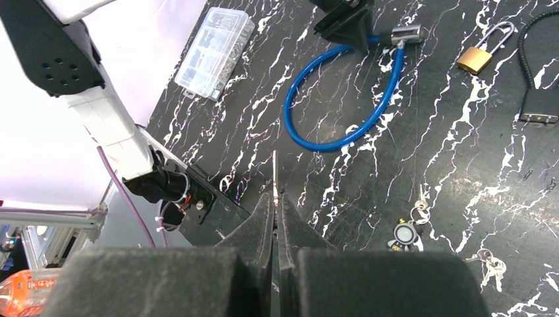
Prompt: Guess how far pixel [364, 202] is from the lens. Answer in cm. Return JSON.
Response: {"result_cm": 40.9}

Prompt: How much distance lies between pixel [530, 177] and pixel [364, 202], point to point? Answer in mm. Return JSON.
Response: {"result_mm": 188}

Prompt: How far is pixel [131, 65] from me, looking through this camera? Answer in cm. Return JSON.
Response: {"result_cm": 74.2}

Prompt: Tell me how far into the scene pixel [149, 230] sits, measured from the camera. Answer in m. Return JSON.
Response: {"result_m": 0.664}

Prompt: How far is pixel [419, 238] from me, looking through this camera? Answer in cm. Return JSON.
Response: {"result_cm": 35.9}

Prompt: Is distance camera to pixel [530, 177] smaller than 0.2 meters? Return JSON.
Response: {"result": false}

